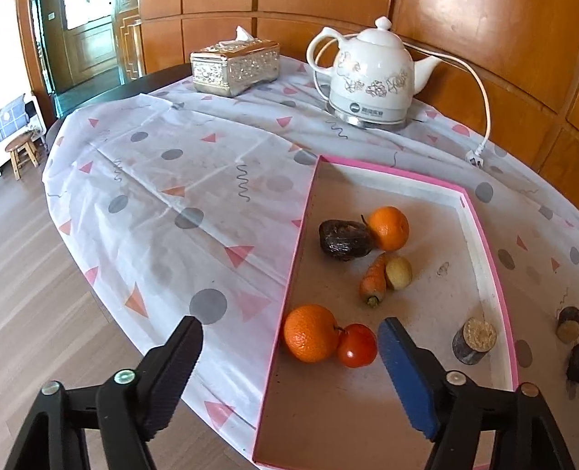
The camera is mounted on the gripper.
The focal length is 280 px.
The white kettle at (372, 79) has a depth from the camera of 14.9 in.
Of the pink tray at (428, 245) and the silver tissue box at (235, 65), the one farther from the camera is the silver tissue box.
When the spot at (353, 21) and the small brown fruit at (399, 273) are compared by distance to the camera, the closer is the small brown fruit at (399, 273).
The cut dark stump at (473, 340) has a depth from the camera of 6.7 in.
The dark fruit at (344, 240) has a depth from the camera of 8.8 in.
